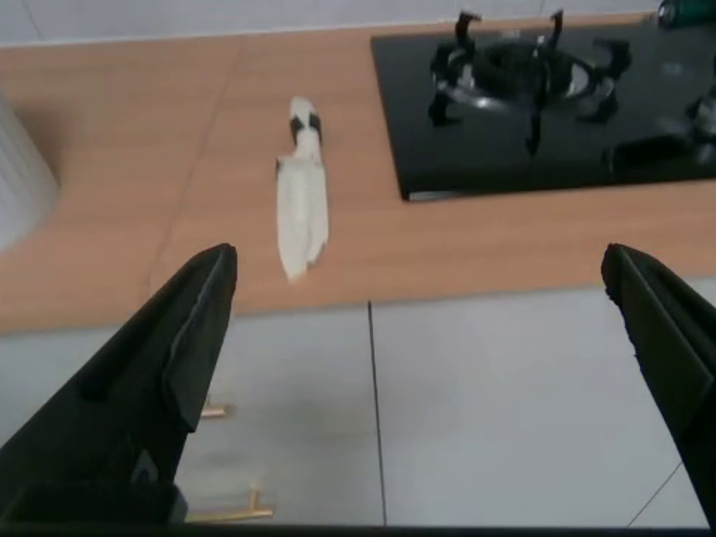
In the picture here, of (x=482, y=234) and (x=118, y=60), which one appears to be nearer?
(x=482, y=234)

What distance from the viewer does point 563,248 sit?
1.133 ft

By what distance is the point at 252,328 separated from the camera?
39.1 centimetres

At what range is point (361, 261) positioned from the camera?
34.8 cm

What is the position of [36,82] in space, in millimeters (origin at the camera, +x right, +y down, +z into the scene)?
(-382, -222, 600)

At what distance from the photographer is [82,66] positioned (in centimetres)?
62.6

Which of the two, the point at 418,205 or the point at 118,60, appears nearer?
the point at 418,205

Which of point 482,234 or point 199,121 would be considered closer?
point 482,234

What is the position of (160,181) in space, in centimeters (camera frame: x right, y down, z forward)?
(-16.6, -7.4, 42.1)

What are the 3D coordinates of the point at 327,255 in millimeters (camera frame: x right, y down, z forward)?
(-21, -9, 355)

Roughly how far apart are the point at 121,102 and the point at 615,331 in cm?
55.1

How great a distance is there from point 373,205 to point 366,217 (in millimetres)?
15

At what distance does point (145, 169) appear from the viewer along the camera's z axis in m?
0.436

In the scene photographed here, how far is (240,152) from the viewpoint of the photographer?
0.445m

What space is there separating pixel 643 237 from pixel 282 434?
406mm

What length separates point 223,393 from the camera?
0.462m

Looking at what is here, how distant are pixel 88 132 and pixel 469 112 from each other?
37.7 centimetres

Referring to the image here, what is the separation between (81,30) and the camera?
756 mm

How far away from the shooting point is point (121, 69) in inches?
24.09

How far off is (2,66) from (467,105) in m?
0.596

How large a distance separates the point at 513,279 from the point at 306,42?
0.458 meters
